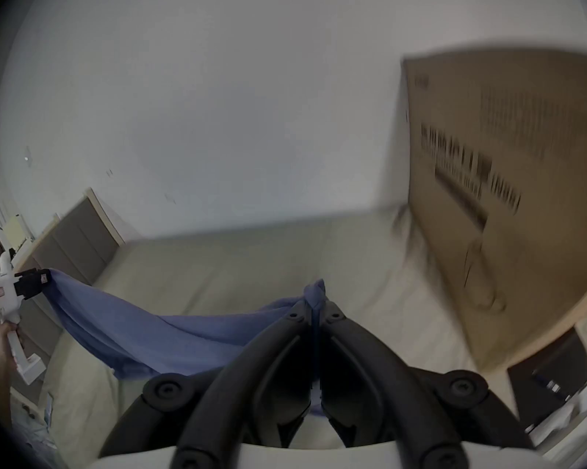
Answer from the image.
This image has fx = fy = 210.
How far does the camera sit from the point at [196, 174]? 69.5 cm
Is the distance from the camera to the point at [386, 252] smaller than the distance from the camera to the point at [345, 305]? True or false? False
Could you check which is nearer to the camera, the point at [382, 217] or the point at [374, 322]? The point at [374, 322]
